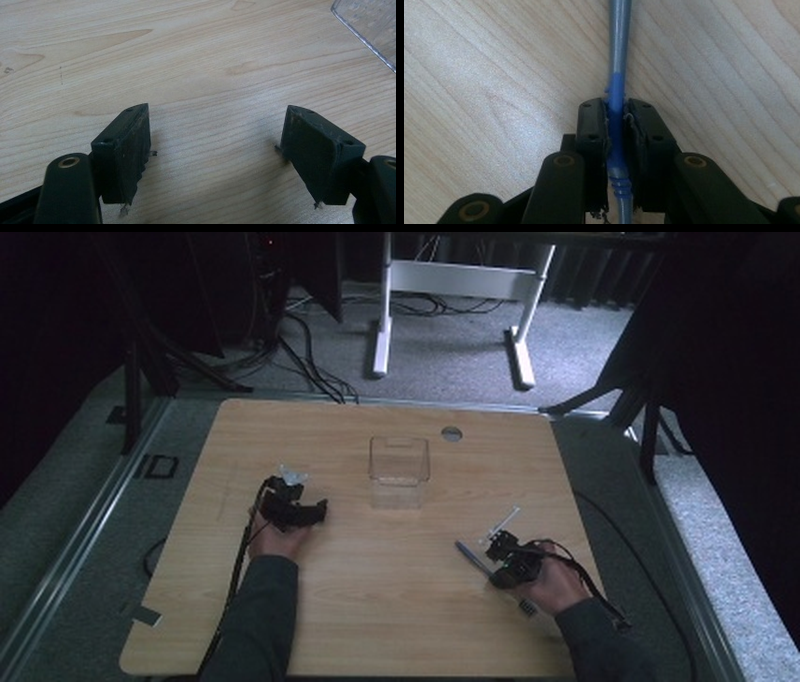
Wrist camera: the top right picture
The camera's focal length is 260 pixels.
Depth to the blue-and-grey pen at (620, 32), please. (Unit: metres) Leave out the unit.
0.092
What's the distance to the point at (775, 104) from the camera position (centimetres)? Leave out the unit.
11.4
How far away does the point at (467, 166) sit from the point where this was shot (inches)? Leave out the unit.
4.3
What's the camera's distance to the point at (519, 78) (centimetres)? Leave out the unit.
10.6
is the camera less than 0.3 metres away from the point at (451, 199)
Yes
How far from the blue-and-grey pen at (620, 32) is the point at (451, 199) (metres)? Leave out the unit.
0.102
